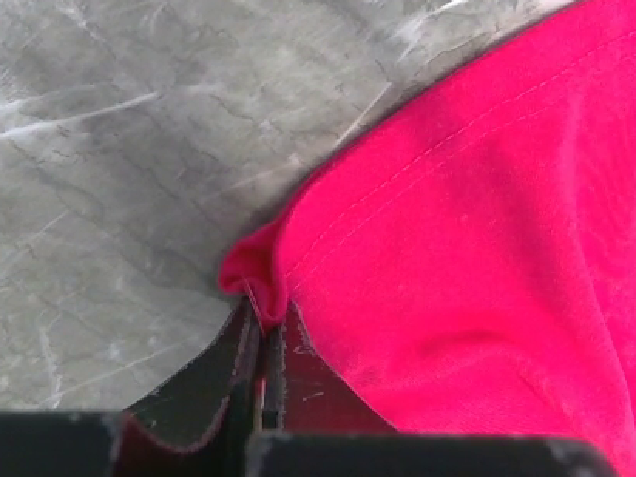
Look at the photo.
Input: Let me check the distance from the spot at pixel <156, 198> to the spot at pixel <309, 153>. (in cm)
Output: It comes to 3.6 centimetres.
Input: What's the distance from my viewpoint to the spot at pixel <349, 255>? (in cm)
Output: It's 15.6 centimetres away.
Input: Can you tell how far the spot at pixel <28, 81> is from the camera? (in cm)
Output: 11.3 centimetres from the camera.
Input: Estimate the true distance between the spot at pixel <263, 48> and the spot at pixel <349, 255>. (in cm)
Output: Roughly 5.7 centimetres in a straight line.
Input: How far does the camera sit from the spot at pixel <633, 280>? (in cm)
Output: The camera is 19.5 centimetres from the spot at pixel <633, 280>.
